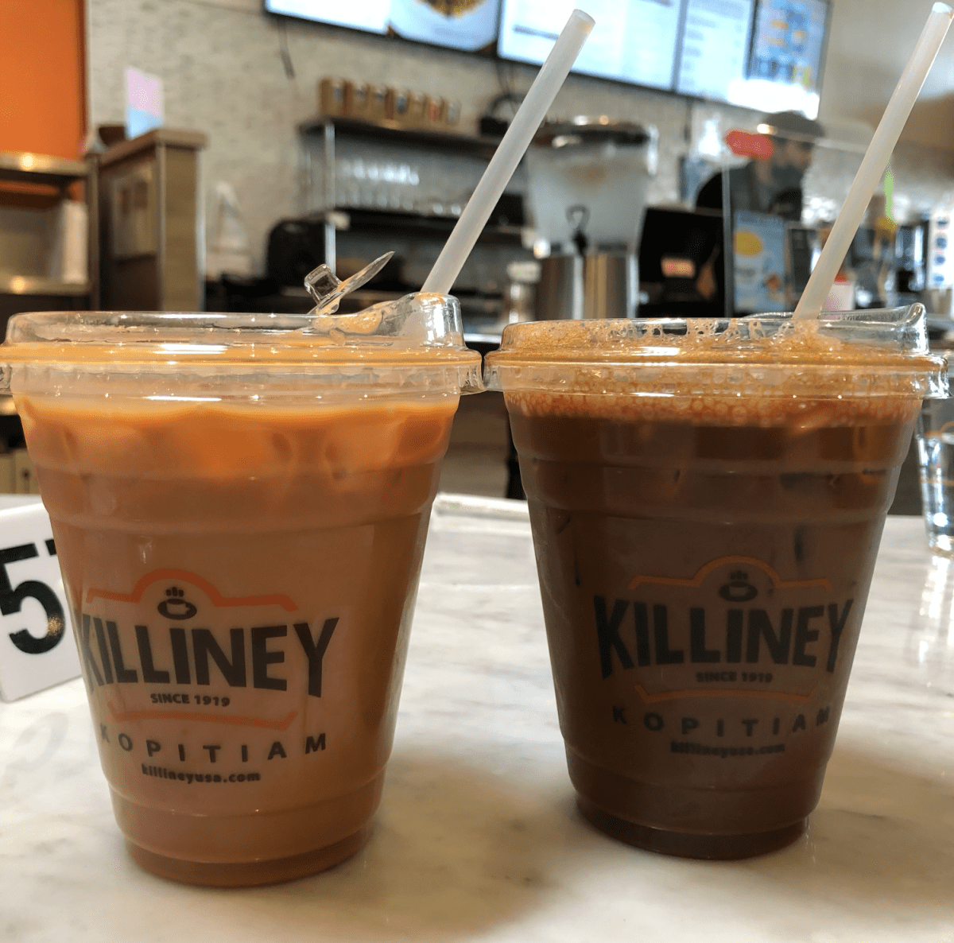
Q1. Compared with the cabinet at (153,222), is the person wearing cap farther from the camera? Reply YES or NO.
A1. NO.

Q2. What depth does the camera see the spot at pixel (285,731) at in meters?
A2. 1.8 m.

Q3. What's the depth to the spot at pixel (221,734) in meters?
A3. 1.8 m.

Q4. The spot at pixel (259,757) is how far from the camera in meters?
A4. 1.8 m.

Q5. What's the distance from my viewpoint to the spot at pixel (363,603) in meters?
A5. 1.8 m.

Q6. Find the distance between the person wearing cap at (769,170) and the cabinet at (153,222). [meters]
A6. 1.9 m.

